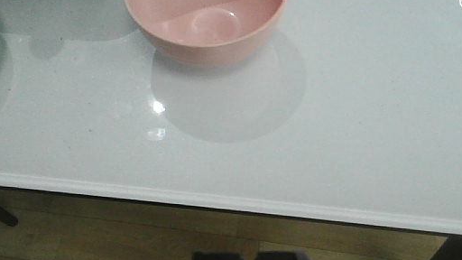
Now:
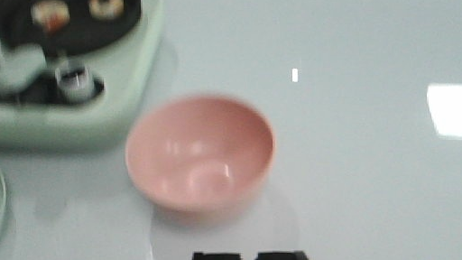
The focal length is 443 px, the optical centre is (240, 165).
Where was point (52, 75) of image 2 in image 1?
out of view
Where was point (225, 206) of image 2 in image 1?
[231, 44]
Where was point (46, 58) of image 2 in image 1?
out of view
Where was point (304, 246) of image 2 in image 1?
[311, 95]
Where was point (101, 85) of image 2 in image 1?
out of view
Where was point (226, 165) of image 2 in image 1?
[232, 9]
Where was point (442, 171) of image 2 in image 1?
[461, 29]
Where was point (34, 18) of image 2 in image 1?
out of view
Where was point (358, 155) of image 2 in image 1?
[375, 7]
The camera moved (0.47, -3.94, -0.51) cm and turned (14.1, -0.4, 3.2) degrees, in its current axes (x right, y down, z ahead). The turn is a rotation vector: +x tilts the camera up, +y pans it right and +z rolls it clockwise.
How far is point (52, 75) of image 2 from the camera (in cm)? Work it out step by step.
In image 1: out of view, so can't triangulate
Estimated depth: about 44.8 cm
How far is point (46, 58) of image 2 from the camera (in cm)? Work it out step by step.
In image 1: out of view, so can't triangulate
Estimated depth: about 47.4 cm
